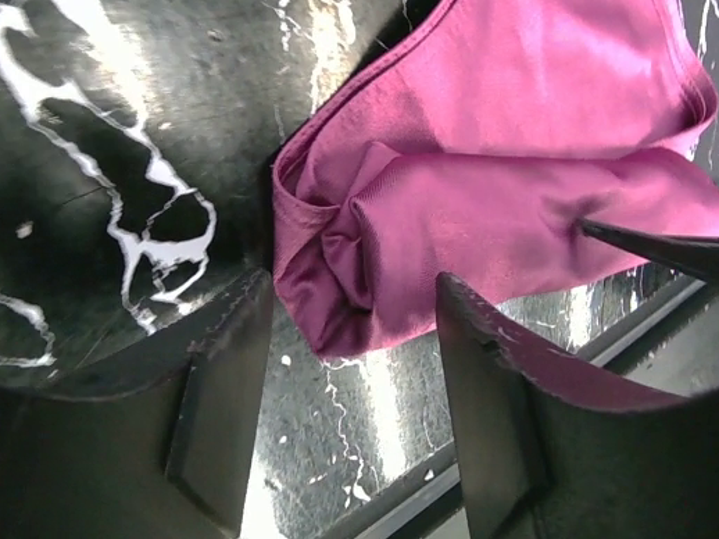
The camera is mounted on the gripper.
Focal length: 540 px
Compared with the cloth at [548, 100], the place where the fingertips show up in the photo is lower.
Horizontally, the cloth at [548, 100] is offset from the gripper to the right.
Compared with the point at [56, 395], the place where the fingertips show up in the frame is higher.
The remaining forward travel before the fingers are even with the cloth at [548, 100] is 8.8 centimetres.
